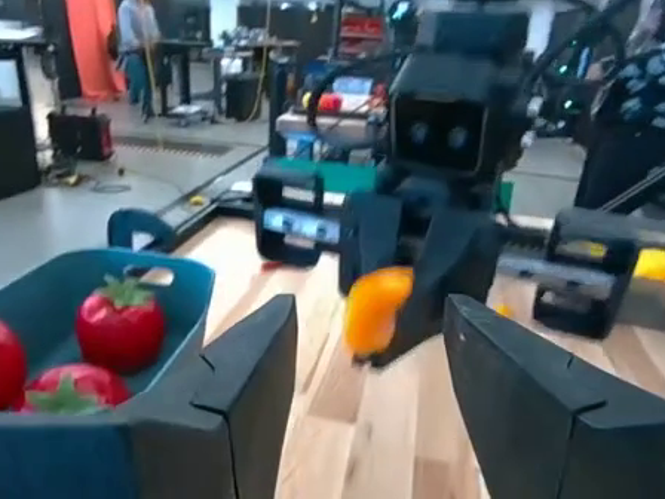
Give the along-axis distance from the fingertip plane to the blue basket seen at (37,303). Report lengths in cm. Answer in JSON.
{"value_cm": 24.8}
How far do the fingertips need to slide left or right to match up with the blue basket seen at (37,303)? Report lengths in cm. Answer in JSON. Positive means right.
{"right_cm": -25.1}
